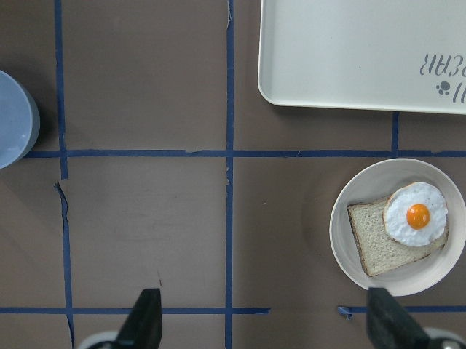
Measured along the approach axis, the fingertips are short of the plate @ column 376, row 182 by 332 mm.
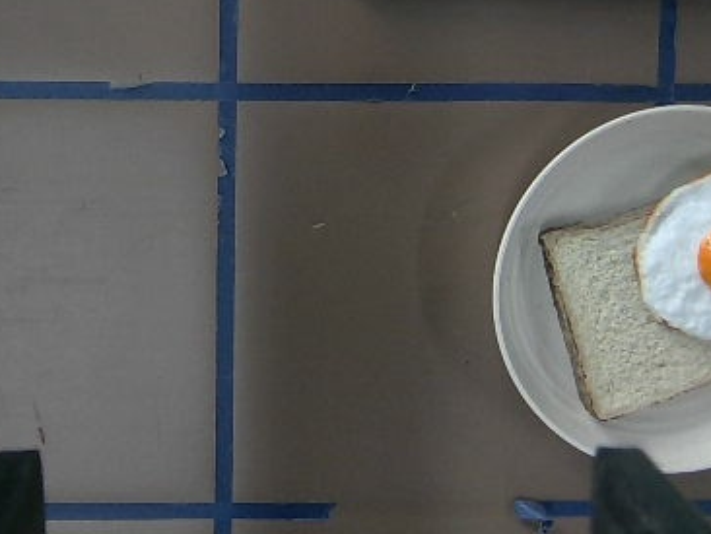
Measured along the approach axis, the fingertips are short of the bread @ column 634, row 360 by 320 mm.
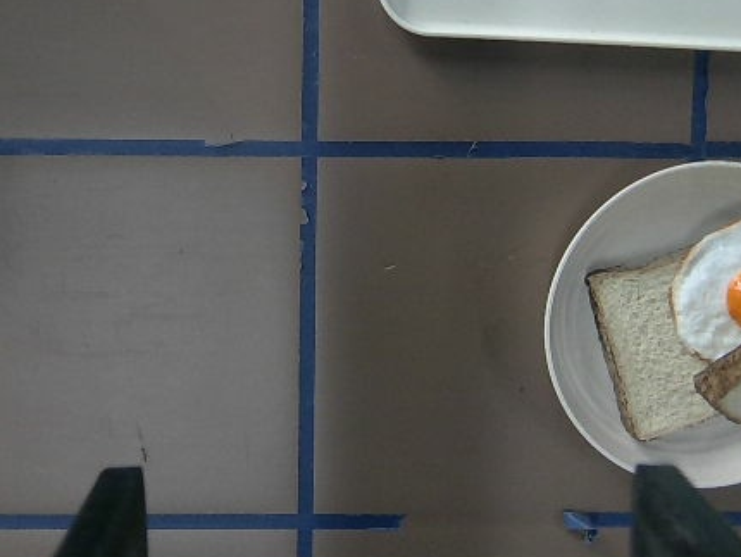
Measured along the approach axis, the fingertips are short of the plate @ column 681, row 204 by 332 mm.
